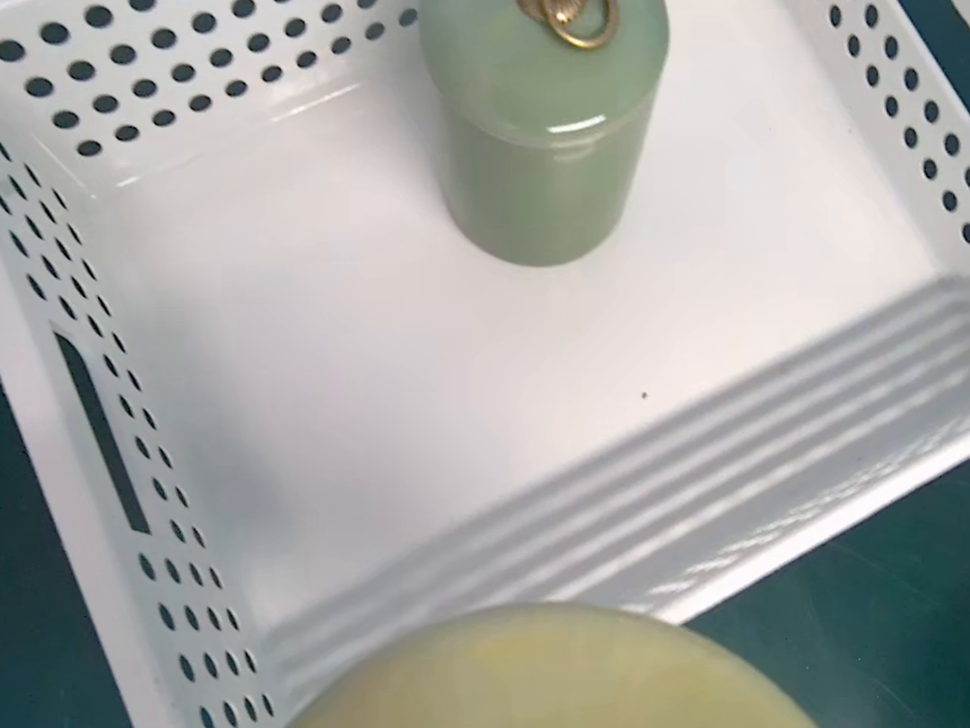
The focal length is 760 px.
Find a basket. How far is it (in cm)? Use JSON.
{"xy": [351, 428], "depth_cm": 28.9}
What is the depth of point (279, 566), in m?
0.278
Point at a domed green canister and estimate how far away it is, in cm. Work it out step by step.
Position in the image: (547, 27)
Opposite edges: (442, 101), (661, 70)
Size in pixels = sqrt((661 - 442)**2 + (101 - 70)**2) = 221 px
Actual size ~ 6.7 cm
Distance = focal length * actual size / size in pixels = 760 * 6.7 / 221 = 23.0 cm
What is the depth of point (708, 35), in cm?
33.2
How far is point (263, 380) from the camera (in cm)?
29.0
